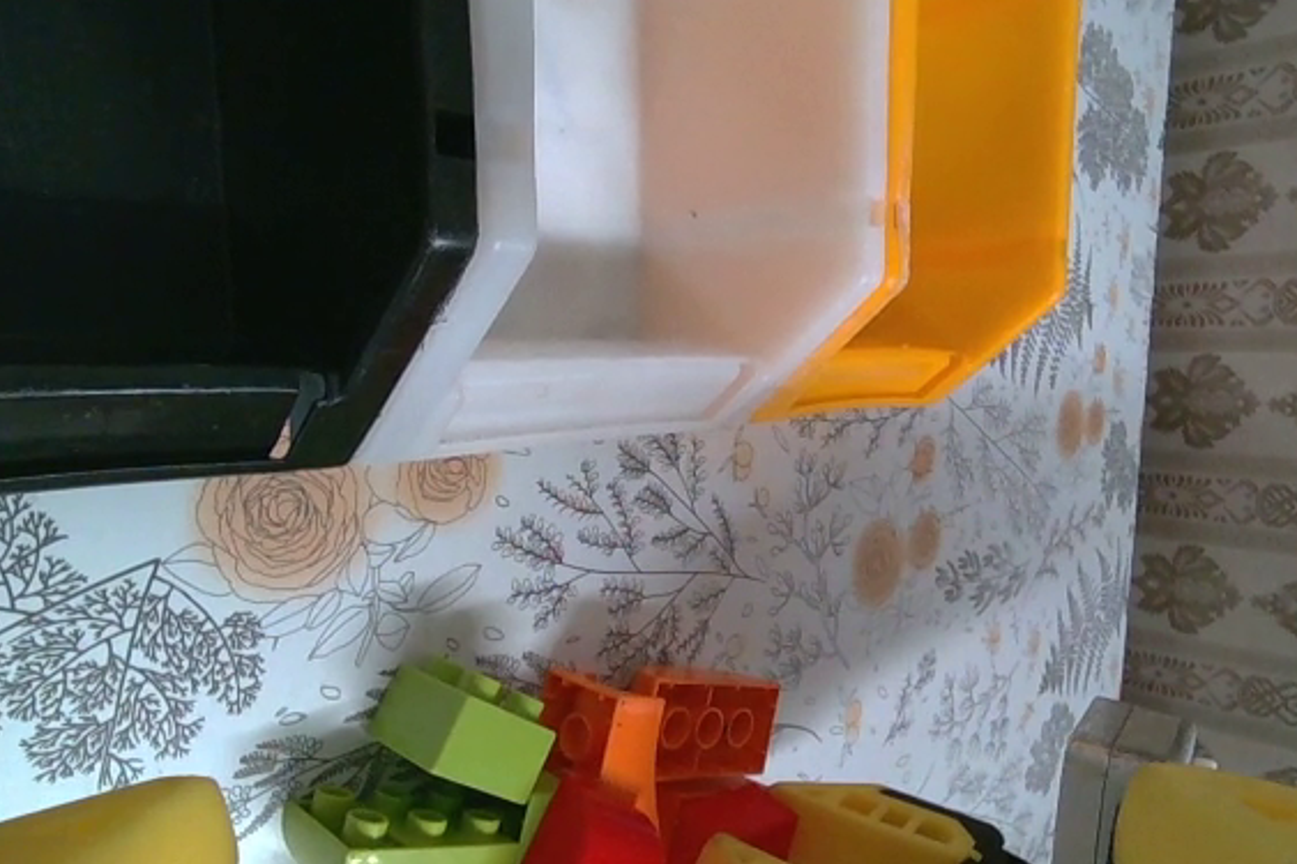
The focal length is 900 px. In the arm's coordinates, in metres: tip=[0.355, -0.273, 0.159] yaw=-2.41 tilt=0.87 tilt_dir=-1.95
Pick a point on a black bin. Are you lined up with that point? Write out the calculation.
Black bin: at (143, 425)
Spot straight below the gripper: (191, 602)
Error right in the image ≈ -0.019 m
Error up in the image ≈ 0.040 m
Image right, in the arm's axes = (cos(yaw), sin(yaw)) = (cos(-2.41), sin(-2.41)) = (-0.744, -0.668)
Image up, in the arm's axes = (-sin(yaw), cos(yaw)) = (0.668, -0.744)
Move = error right × image right + error up × image up = -0.019 × (-0.744, -0.668) + 0.040 × (0.668, -0.744) = (0.041, -0.017) m
Target = tip + move = (0.355, -0.273) + (0.041, -0.017) = (0.396, -0.290) m
Length of the move = √(0.041² + (-0.017)²) = 0.044 m
Lined up (within 0.02 m)? 0.044 ≥ 0.02, so no
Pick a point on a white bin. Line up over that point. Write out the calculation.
White bin: at (604, 367)
Spot straight below the gripper: (191, 602)
Error right in the image ≈ 0.078 m
Error up in the image ≈ 0.050 m
Image right, in the arm's axes = (cos(yaw), sin(yaw)) = (cos(-2.41), sin(-2.41)) = (-0.744, -0.668)
Image up, in the arm's axes = (-sin(yaw), cos(yaw)) = (0.668, -0.744)
Move = error right × image right + error up × image up = 0.078 × (-0.744, -0.668) + 0.050 × (0.668, -0.744) = (-0.025, -0.089) m
Target = tip + move = (0.355, -0.273) + (-0.025, -0.089) = (0.330, -0.362) m
Length of the move = √((-0.025)² + (-0.089)²) = 0.092 m
Lined up before moving (within 0.02 m)? 0.092 ≥ 0.02, so no
